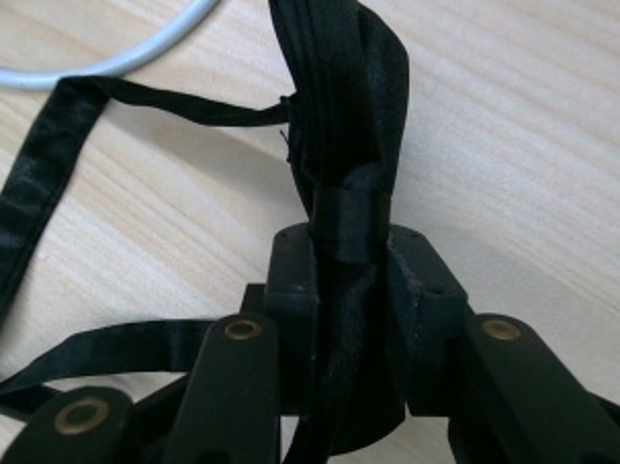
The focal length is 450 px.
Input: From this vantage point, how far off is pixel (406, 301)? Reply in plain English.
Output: About 7.7 centimeters.
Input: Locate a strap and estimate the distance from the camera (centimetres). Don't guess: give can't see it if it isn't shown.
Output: (5, 242), 14.4 centimeters
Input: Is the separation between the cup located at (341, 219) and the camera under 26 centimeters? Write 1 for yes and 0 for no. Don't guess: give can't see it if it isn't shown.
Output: can't see it
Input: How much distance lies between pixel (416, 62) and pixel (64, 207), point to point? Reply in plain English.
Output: ~12.0 centimeters
